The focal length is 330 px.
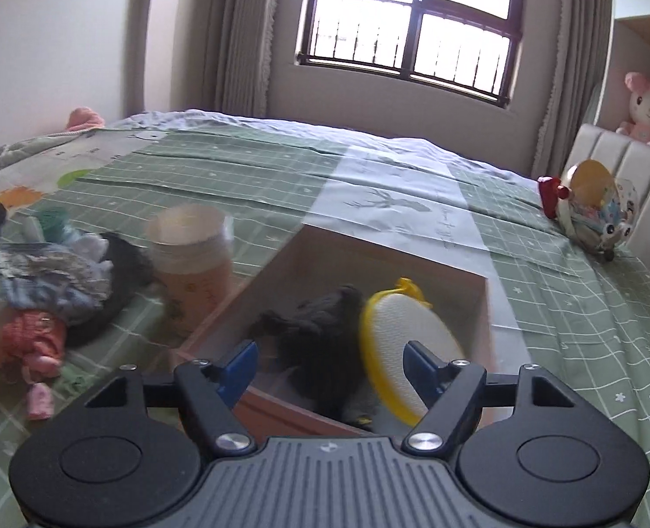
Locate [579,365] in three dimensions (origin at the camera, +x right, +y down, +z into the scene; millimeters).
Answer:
(300, 119, 283)

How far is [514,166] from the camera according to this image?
1.83 metres

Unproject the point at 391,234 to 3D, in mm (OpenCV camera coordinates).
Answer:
(102, -45, 490)

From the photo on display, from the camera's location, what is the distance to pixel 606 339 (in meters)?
0.32

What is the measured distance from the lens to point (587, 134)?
88.9cm

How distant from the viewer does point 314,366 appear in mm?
211

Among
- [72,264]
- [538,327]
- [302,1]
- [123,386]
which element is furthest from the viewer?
[302,1]

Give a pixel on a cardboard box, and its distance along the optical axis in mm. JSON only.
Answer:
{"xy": [391, 263], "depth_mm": 318}

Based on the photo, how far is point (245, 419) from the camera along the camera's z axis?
18.1cm

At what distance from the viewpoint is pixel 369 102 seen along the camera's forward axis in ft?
6.22

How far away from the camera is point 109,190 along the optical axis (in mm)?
515

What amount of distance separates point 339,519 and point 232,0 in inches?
95.61

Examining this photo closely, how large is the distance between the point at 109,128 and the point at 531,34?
92.85 inches

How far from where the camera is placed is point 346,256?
1.080 feet

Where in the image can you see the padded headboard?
[632, 166]

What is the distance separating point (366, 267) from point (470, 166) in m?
0.87

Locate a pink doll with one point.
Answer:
(32,345)

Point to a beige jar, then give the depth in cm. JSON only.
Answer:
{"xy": [190, 270], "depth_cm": 24.1}

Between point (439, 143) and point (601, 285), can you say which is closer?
point (601, 285)

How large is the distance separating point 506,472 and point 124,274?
35.2cm

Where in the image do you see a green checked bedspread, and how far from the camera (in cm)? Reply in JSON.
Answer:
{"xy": [566, 305], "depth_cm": 38.3}

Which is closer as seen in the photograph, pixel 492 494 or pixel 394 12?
pixel 492 494
